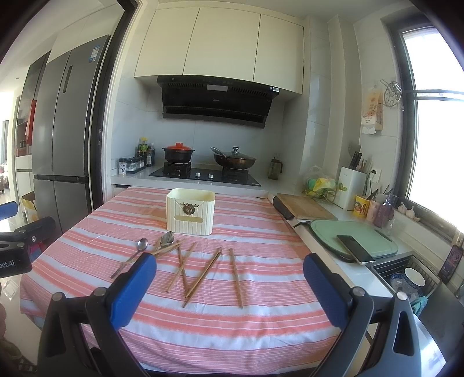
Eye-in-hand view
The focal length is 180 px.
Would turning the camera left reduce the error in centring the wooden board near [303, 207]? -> no
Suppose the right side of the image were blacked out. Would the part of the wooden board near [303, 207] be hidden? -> yes
